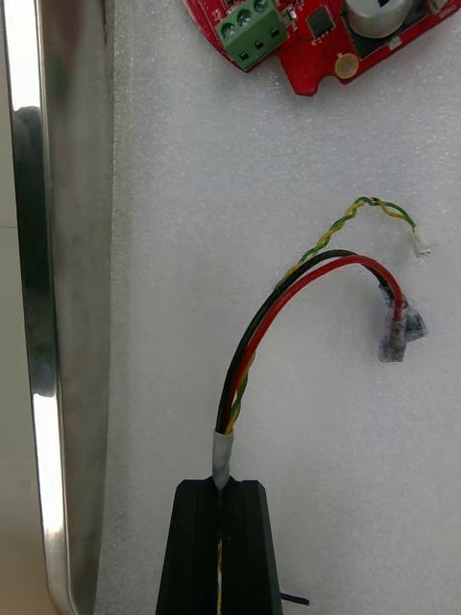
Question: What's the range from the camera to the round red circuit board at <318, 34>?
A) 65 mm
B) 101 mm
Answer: B

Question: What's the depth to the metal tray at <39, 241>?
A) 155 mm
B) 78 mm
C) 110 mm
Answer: C

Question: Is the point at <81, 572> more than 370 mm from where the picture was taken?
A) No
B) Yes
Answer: A

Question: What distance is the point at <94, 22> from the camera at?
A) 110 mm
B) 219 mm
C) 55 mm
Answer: A

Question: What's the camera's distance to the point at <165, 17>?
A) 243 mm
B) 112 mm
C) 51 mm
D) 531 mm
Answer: B

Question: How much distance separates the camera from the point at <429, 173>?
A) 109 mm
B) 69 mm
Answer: A

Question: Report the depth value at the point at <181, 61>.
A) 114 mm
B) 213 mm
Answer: A

